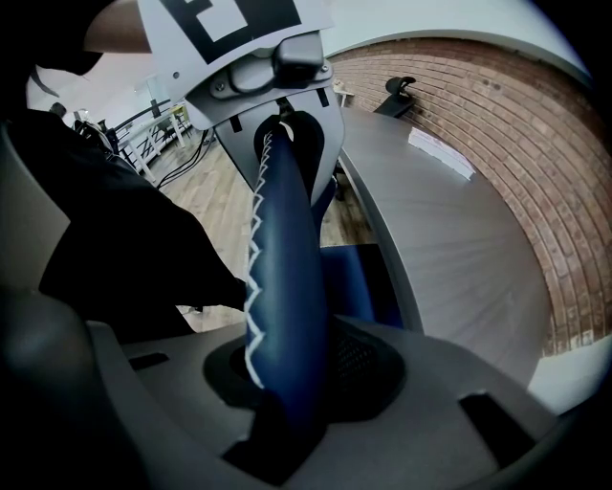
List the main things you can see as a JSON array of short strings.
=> ["gripper", "padded item with zigzag stitching", "grey tabletop", "brick wall", "wooden floor", "person in dark clothing", "black cables"]
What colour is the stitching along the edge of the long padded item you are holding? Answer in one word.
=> White
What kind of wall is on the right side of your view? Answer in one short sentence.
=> It is a curved-looking brick wall.
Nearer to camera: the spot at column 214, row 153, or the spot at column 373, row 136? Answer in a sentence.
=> Of the spot at column 214, row 153 and the spot at column 373, row 136, nearest the camera position is the spot at column 373, row 136.
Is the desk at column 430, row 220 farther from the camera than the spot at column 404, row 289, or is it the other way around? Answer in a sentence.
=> Of the desk at column 430, row 220 and the spot at column 404, row 289, the one sitting further away is the desk at column 430, row 220.
